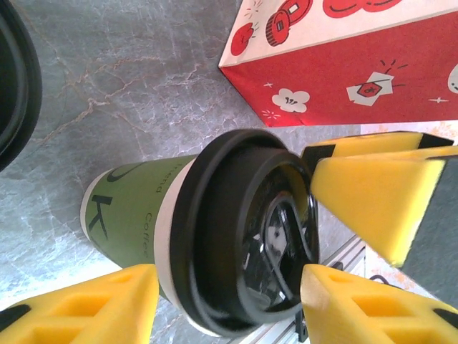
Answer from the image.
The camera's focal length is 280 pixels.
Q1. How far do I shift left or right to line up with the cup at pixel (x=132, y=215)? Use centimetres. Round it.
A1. Left 4 cm.

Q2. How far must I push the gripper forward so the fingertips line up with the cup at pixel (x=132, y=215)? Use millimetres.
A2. 33 mm.

